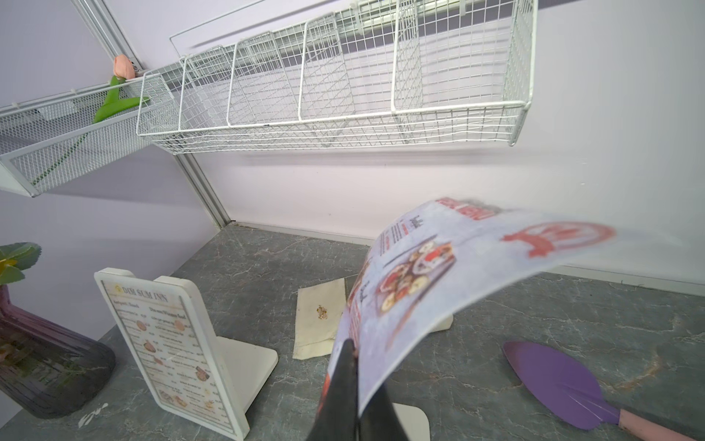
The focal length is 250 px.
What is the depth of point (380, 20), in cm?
32.9
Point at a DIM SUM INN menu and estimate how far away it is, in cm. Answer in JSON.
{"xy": [168, 344], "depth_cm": 29.2}
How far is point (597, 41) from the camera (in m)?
0.27
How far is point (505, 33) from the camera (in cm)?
29.4
